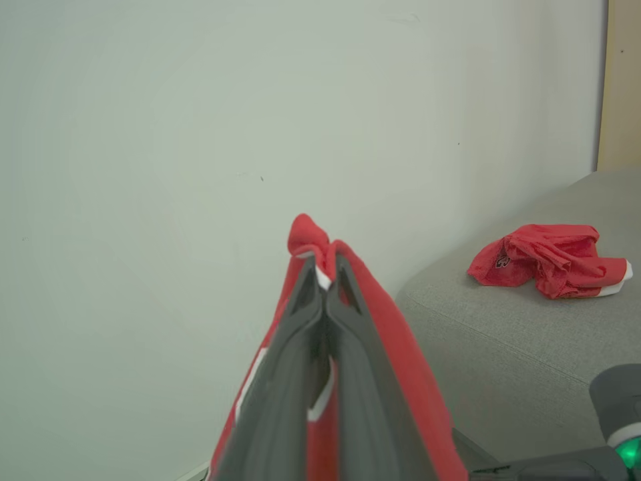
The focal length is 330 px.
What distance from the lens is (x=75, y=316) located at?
490 millimetres

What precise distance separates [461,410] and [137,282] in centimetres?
59.9

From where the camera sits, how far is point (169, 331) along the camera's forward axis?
56.8 cm

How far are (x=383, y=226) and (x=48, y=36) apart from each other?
68.0 cm

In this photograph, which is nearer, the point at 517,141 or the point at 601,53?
the point at 517,141

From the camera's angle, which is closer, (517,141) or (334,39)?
(334,39)

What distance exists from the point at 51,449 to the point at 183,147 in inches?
21.55

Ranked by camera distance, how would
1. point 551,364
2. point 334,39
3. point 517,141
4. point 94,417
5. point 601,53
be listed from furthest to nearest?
point 601,53
point 517,141
point 334,39
point 94,417
point 551,364

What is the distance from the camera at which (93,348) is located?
509mm

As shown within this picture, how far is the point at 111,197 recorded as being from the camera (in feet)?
1.614

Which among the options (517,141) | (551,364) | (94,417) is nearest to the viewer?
(551,364)

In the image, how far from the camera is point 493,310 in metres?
0.526

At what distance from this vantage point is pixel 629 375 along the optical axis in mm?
197

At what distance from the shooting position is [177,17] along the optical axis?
1.622 feet

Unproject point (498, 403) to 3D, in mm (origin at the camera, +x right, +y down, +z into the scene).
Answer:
(277, 254, 480)

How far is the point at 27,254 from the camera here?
44.8 cm

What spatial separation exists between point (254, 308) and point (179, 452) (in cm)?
32.2

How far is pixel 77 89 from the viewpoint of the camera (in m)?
0.447

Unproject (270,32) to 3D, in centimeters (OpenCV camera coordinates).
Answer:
(-8.6, -36.4, 57.1)

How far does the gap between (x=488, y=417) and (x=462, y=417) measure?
0.062 meters

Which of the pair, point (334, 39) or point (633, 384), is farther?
point (334, 39)

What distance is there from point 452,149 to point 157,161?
0.717 metres

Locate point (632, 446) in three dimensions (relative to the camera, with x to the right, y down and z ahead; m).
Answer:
(0.180, 0.119, 0.168)
